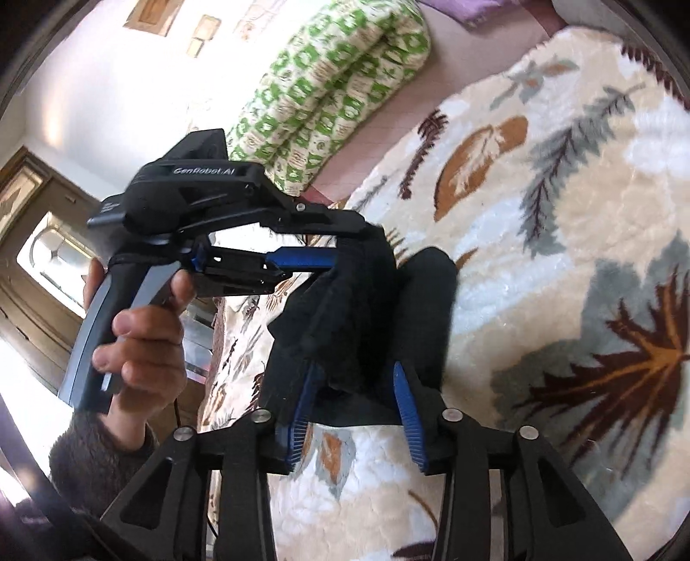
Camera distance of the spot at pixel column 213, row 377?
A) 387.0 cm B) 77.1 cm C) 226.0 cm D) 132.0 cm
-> B)
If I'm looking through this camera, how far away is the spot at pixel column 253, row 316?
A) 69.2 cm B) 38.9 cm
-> A)
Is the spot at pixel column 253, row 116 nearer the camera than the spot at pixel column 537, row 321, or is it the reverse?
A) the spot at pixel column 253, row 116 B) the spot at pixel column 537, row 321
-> B)
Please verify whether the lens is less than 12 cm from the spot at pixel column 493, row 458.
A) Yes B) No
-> A)
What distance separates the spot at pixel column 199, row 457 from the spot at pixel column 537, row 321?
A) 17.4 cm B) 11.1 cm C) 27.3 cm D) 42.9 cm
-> A)
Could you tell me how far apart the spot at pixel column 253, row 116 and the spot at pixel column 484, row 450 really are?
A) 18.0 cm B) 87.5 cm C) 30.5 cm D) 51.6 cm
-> D)
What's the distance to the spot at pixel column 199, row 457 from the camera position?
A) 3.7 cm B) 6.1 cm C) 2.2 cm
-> B)
